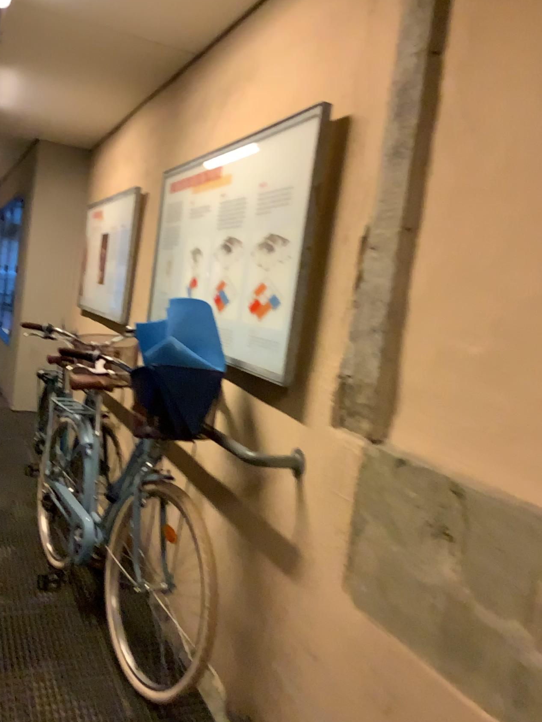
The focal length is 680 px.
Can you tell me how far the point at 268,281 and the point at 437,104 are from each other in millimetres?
839

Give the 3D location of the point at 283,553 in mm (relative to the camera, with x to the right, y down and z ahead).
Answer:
(41, 612, 2149)

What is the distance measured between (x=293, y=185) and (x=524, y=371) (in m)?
1.10

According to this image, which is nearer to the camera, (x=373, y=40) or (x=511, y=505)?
(x=511, y=505)

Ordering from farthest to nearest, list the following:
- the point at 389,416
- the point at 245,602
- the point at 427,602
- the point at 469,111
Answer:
the point at 245,602, the point at 389,416, the point at 469,111, the point at 427,602

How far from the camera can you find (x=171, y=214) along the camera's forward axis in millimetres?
3533

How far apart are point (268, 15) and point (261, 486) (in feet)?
6.28

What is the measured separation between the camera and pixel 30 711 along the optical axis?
210 cm

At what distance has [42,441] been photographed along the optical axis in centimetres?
330

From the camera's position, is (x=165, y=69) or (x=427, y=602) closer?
(x=427, y=602)

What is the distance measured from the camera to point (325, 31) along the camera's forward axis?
2301 millimetres

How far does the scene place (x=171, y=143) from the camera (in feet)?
12.3

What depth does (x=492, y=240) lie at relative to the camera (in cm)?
152

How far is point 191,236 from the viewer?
318 cm

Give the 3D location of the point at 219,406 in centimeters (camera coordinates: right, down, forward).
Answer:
(-20, 17, 259)

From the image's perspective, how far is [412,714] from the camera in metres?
1.51

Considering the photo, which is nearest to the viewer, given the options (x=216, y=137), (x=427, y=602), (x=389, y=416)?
(x=427, y=602)

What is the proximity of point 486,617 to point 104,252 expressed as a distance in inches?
161

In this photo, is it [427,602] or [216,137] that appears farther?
[216,137]

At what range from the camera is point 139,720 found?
6.98 feet

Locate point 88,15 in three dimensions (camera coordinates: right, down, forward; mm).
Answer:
(-850, -1607, 3138)

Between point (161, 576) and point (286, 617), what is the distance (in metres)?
0.45

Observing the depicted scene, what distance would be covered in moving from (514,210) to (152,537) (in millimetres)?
1562
